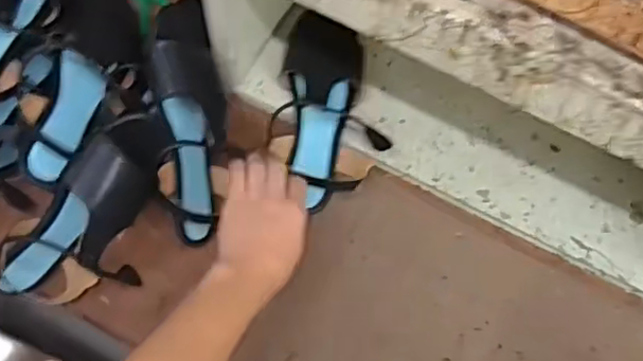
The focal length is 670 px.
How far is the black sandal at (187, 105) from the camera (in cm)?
67.1
